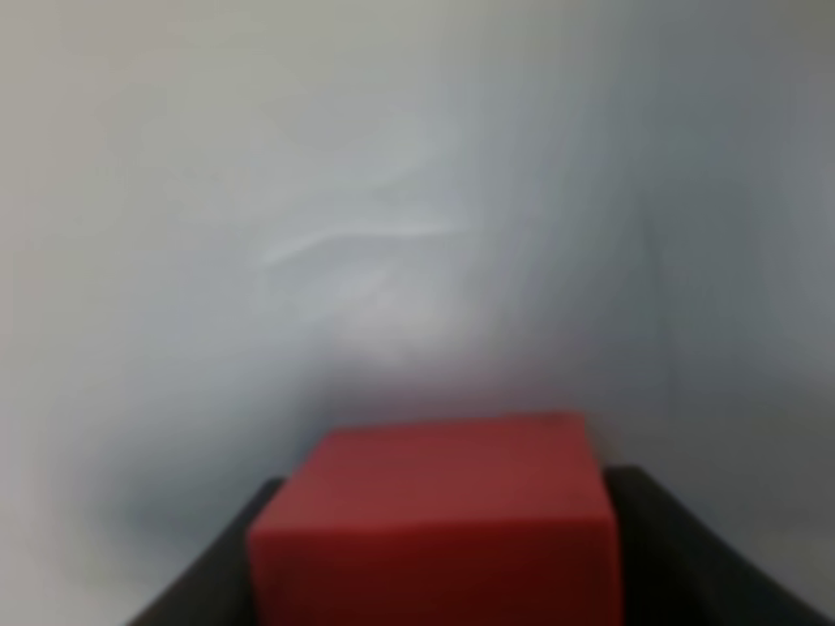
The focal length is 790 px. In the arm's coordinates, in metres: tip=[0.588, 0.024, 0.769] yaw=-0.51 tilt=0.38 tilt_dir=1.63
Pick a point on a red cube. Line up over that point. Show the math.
Red cube: pixel (431, 517)
Spot straight below the gripper: (436, 511)
Gap right in the picture ~ 0.002 m
Gap up in the picture ~ 0.006 m
Picture right, in the arm's axes = (cos(yaw), sin(yaw)) = (cos(-0.51), sin(-0.51)) = (0.873, -0.488)
Picture up, in the arm's axes = (-sin(yaw), cos(yaw)) = (0.488, 0.873)
Move = gap right * picture right + gap up * picture up = 0.002 * (0.873, -0.488) + 0.006 * (0.488, 0.873) = (0.005, 0.004) m
Target = tip + move = (0.588, 0.024) + (0.005, 0.004) = (0.593, 0.028) m
Length of the move = sqrt(0.005**2 + 0.004**2) = 0.006 m
Lined up to begin with (within 0.02 m)? 0.006 < 0.02, so yes
